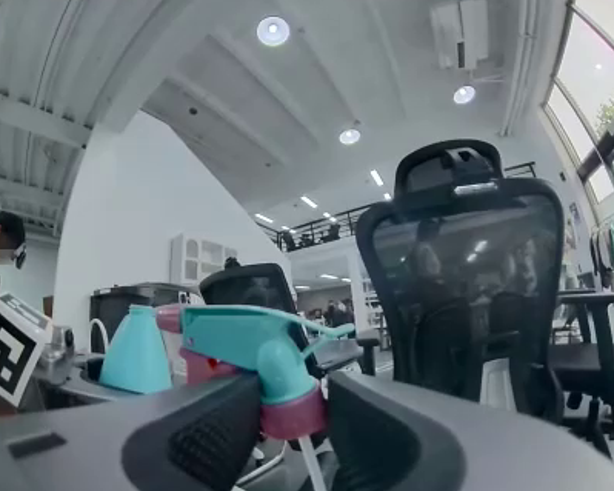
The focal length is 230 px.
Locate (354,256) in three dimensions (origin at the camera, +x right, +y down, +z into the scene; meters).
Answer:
(1.207, 0.267, 5.816)

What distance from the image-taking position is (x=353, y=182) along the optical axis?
6343mm

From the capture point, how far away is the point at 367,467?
67 mm

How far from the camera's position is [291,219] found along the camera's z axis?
6.878m

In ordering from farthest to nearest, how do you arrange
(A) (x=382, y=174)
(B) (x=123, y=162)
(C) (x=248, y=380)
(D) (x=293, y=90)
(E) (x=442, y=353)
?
(A) (x=382, y=174)
(D) (x=293, y=90)
(B) (x=123, y=162)
(E) (x=442, y=353)
(C) (x=248, y=380)

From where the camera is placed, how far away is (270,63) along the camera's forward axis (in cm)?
359.3

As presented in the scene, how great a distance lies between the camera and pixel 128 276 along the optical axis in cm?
202.2

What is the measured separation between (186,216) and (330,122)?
398.9 cm

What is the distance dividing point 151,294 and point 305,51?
444.7 centimetres

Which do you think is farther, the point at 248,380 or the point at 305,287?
the point at 305,287

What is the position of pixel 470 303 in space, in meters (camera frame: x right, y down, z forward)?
(0.372, 0.128, 0.462)

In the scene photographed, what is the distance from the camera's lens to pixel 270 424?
3.55 inches

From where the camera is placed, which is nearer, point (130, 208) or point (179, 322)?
point (179, 322)

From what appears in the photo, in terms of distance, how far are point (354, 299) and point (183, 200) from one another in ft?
13.970

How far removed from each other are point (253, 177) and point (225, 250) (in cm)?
353.2

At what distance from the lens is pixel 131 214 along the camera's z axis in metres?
2.171

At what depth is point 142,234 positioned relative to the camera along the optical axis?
2.281 m

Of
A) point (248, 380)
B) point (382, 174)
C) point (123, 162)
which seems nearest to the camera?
point (248, 380)

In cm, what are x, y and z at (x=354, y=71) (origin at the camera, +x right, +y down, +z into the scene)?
(96.0, -340.7, 396.8)

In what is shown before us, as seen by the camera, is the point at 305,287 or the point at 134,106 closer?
the point at 134,106

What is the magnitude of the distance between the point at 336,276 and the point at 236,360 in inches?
236.26

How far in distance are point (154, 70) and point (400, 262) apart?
5.902ft

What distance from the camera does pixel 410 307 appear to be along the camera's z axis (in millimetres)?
494
